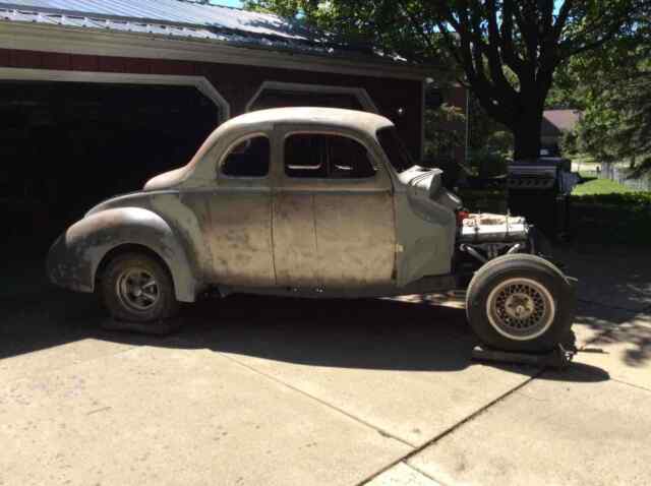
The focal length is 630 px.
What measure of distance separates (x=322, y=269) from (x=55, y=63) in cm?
457

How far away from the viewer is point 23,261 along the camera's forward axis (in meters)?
9.36

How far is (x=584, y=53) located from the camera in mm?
14055

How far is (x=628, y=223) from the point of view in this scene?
1045 centimetres

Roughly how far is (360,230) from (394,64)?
7.20 metres

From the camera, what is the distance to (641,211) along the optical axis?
1061cm

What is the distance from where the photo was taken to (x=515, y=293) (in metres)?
5.02

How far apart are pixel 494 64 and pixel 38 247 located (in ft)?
29.2

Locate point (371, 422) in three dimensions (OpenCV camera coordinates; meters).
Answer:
(0.30, 1.15, 4.06)

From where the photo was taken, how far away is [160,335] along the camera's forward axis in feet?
18.7

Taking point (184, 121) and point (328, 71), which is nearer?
point (328, 71)

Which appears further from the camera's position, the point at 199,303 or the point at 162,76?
the point at 162,76

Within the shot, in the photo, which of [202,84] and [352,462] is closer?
[352,462]

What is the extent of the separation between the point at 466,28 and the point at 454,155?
77.1ft

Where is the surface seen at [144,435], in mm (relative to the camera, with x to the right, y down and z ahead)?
(-1105, 1180, 3883)

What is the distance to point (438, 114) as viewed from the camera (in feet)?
104

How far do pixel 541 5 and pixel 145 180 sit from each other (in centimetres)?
994

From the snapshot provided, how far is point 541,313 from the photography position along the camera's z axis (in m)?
5.00

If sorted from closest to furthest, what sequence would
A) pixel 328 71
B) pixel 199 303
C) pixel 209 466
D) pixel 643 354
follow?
1. pixel 209 466
2. pixel 643 354
3. pixel 199 303
4. pixel 328 71

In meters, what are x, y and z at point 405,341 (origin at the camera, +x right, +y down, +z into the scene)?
(0.71, 0.87, 5.62)

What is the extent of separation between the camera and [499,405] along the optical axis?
4.32 meters

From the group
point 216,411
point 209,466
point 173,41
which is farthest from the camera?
point 173,41

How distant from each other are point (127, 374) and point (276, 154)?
7.21 ft
